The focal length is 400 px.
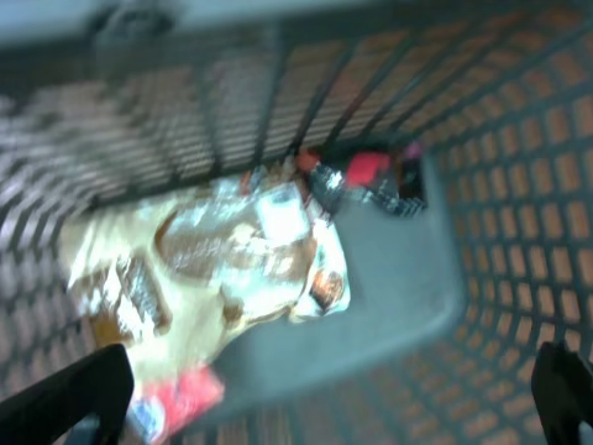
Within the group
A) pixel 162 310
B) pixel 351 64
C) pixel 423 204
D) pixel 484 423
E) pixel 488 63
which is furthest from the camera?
pixel 423 204

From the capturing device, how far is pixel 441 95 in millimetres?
317

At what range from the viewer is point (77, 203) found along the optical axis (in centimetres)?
34.0

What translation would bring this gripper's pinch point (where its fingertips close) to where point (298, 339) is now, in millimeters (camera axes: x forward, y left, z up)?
(301, 6, -81)

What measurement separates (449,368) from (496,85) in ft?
0.814

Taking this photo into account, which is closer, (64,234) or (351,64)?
(351,64)

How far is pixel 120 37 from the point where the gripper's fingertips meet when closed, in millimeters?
135

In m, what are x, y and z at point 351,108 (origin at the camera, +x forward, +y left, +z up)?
(0.300, -0.042, 0.086)

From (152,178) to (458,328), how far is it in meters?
0.328

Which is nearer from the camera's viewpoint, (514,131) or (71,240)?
(514,131)

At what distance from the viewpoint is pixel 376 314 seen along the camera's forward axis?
0.407m

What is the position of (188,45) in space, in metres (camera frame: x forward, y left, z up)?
(0.165, 0.043, 0.071)

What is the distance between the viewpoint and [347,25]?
179 millimetres

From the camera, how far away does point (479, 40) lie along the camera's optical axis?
22.6cm

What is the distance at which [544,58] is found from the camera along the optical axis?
23.8 cm

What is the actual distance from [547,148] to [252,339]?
30.1cm

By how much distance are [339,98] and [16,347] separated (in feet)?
0.863

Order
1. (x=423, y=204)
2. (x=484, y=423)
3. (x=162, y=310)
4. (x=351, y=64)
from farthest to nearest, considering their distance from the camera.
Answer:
(x=423, y=204) > (x=162, y=310) > (x=484, y=423) > (x=351, y=64)

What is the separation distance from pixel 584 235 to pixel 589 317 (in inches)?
2.47

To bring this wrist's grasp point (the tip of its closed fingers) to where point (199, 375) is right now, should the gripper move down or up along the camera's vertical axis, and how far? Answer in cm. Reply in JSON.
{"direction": "down", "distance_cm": 9.8}

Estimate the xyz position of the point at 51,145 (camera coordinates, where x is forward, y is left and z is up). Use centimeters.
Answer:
(22.5, 13.0, 4.1)

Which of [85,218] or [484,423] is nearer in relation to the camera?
[484,423]

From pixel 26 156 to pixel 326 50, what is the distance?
17.2cm

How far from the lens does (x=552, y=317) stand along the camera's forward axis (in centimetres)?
30.7

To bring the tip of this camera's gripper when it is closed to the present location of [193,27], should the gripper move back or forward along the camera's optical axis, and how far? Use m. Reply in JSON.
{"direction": "forward", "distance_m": 0.060}

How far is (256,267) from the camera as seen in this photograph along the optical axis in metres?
0.363

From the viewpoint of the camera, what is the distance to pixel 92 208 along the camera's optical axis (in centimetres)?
35.9
